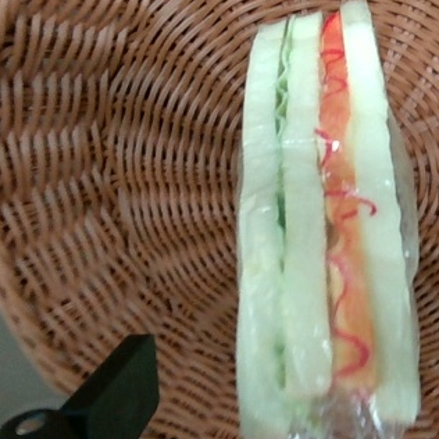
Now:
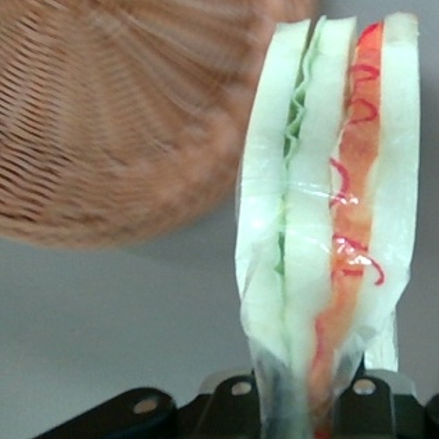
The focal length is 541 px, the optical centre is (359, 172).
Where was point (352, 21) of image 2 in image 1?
moved
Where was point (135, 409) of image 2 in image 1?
on the gripper
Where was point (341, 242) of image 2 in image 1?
moved
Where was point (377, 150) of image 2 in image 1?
moved
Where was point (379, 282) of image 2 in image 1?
moved
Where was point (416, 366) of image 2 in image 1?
out of view
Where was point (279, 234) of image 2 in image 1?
moved
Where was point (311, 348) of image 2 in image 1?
moved
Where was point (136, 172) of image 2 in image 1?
hidden
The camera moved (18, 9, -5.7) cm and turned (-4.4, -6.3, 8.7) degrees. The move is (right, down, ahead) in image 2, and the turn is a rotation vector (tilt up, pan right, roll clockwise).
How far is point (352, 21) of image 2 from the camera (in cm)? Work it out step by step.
Match in image 1: it moved, so can't triangulate
Depth by eye ~ 17.8 cm
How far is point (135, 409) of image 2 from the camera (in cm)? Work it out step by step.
Match in image 1: it moves with the camera, so can't triangulate
Depth by eye ~ 10.6 cm
